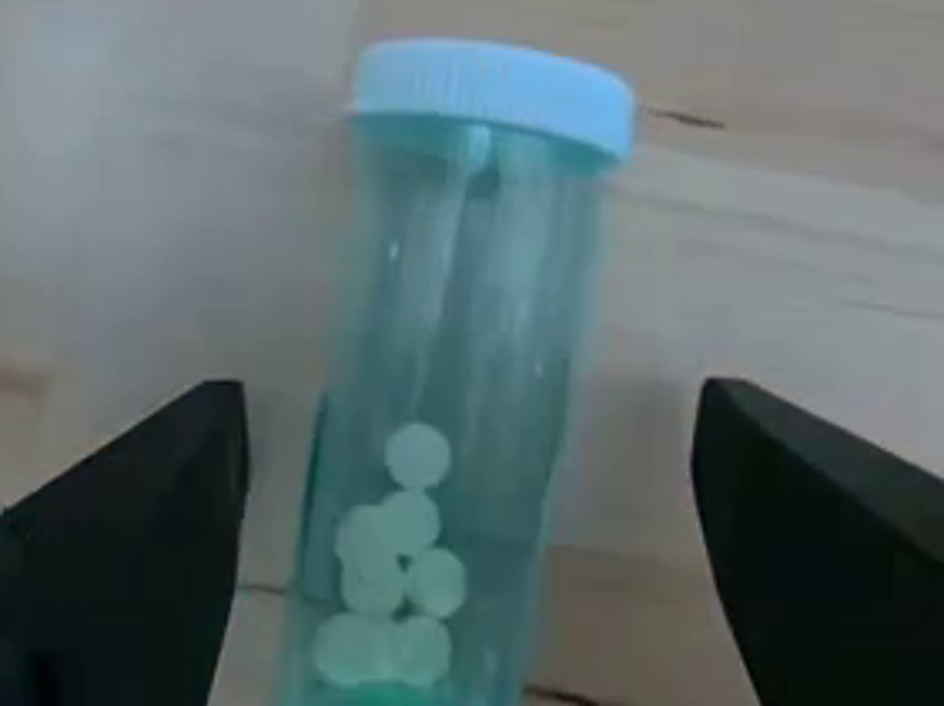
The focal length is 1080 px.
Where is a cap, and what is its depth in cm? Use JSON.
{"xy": [430, 75], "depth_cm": 9.8}
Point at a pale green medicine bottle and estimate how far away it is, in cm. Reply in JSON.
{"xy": [487, 122], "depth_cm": 9.8}
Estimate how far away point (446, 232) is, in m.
0.10
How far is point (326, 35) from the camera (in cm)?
11.5
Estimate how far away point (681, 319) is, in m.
0.12
